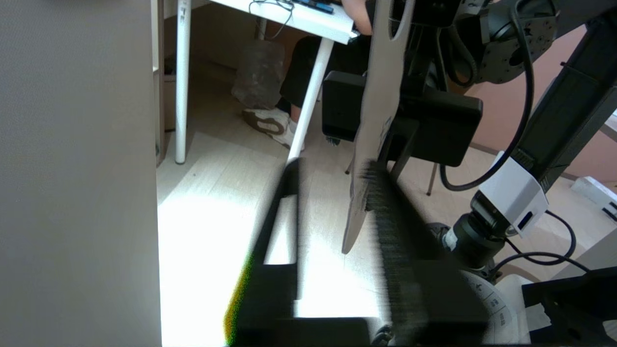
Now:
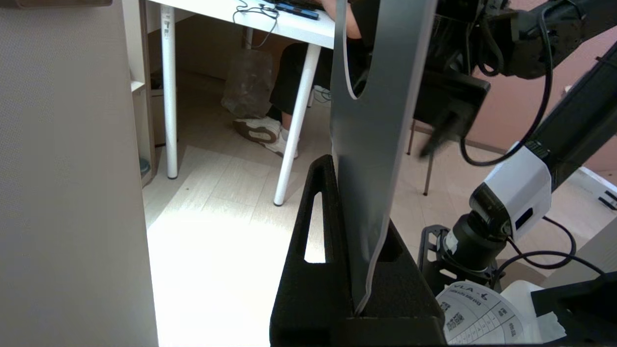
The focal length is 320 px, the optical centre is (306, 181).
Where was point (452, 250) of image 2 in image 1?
[451, 247]
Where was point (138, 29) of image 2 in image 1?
[156, 14]
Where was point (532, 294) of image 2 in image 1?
[523, 287]
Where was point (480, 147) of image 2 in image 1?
[483, 150]
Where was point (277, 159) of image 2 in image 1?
[284, 150]
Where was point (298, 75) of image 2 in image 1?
[310, 68]
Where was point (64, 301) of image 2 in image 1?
[79, 270]
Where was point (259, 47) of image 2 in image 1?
[272, 38]
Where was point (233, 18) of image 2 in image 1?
[249, 8]
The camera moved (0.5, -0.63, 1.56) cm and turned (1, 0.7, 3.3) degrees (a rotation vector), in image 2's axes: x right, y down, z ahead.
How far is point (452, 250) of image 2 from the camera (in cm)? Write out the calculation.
In image 1: (451, 247)
Lens distortion: small
Corrected for the turn = (451, 247) rotated by (-1, -0.7, -3.3) degrees = (451, 244)
Parallax in y = 244 − 250 = -6 px, too small to triangulate
Estimated depth ≈ 56.3 cm
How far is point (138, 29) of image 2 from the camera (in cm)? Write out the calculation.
In image 1: (156, 14)
Lens distortion: small
Corrected for the turn = (156, 14) rotated by (-1, -0.7, -3.3) degrees = (143, 29)
Parallax in x = 143 − 138 = 5 px, too small to triangulate
Estimated depth ≈ 98.1 cm
